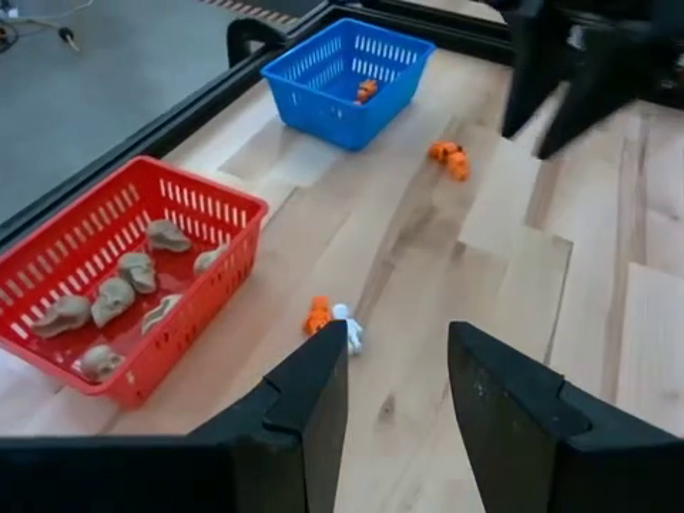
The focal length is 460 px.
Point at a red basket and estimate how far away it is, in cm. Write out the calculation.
Position in the image: (60, 262)
Endpoints: (54, 218), (197, 336)
Size in pixels = √((197 − 54)² + (336 − 218)²) = 185 px
Real size ≈ 11.6 cm
Distance from the camera = focal length × real size / size in pixels = 460 × 11.6 / 185 = 28.8 cm
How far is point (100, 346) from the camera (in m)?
0.27
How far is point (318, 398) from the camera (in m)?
0.07
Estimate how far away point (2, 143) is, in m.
1.76
